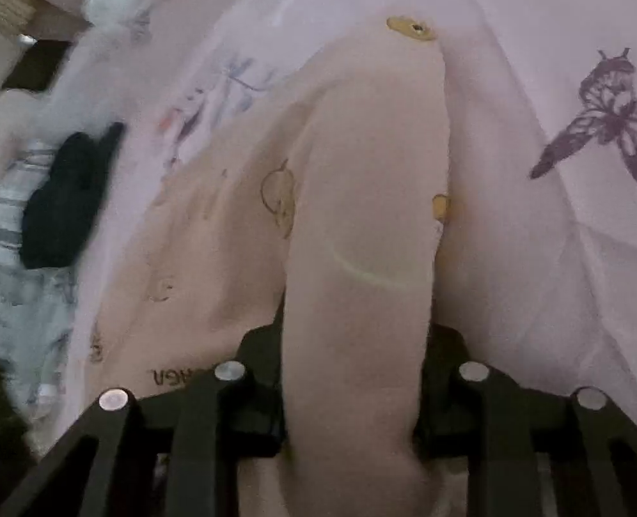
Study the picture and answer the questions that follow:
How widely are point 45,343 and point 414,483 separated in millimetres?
647

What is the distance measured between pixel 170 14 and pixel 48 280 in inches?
19.97

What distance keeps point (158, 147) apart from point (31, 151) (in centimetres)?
75.7

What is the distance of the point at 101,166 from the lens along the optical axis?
62.6 centimetres

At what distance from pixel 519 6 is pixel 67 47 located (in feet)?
5.415

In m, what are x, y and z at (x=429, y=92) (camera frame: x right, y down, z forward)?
(0.033, -0.050, 0.107)

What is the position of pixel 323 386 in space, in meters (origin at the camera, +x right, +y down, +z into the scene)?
(0.001, 0.029, 0.085)

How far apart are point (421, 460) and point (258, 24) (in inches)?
12.27

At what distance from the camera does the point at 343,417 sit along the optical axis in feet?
0.269

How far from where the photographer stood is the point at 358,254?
0.096m

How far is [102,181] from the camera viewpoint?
617mm

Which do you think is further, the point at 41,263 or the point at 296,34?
the point at 41,263

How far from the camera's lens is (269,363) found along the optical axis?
95 mm

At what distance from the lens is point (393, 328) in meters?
0.090

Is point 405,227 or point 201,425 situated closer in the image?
point 201,425

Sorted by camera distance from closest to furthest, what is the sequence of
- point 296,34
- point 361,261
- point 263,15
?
point 361,261, point 296,34, point 263,15

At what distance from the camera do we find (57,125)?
78.9 cm

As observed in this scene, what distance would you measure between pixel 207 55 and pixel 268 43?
0.555 ft

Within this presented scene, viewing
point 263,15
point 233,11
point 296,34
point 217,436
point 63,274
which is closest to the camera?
point 217,436

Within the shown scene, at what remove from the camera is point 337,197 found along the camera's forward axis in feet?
0.335

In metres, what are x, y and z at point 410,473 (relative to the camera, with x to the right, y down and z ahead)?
(0.020, 0.051, 0.080)

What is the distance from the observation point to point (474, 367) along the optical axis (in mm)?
82

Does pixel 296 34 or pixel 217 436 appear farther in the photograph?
pixel 296 34
